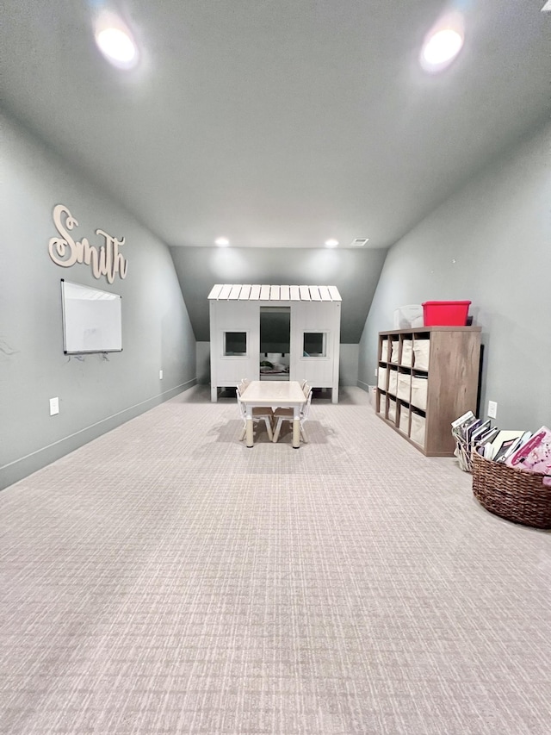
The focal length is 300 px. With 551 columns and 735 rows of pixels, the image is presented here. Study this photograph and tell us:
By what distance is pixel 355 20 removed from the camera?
67.5 inches

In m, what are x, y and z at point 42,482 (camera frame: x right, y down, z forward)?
(-1.98, 0.98, 2.54)

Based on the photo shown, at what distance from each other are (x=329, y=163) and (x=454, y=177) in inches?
58.7

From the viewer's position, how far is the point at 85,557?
66.8 inches

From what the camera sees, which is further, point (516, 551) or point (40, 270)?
point (40, 270)

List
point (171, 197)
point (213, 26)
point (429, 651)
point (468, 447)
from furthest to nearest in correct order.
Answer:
point (171, 197)
point (468, 447)
point (213, 26)
point (429, 651)

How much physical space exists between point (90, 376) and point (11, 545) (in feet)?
6.97

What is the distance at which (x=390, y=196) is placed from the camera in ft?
12.7

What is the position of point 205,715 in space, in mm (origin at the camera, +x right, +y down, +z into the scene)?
(-232, 1148, 983)

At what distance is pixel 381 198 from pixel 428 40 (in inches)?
86.6

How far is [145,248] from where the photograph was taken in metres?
5.06

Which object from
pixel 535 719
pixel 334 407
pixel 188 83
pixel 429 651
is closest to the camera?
pixel 535 719

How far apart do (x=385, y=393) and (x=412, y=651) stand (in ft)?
12.5

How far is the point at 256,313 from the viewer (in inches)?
241

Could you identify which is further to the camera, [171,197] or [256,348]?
[256,348]

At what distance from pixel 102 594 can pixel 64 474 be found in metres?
1.65

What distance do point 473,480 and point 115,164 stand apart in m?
4.63

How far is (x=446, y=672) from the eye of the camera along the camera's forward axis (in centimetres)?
112

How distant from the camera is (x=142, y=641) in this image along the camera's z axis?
1.23 m

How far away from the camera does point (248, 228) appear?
509 centimetres

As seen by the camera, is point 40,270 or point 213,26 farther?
point 40,270

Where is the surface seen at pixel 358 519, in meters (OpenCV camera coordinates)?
(0.59, 1.07, 2.10)

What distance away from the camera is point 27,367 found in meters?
2.68
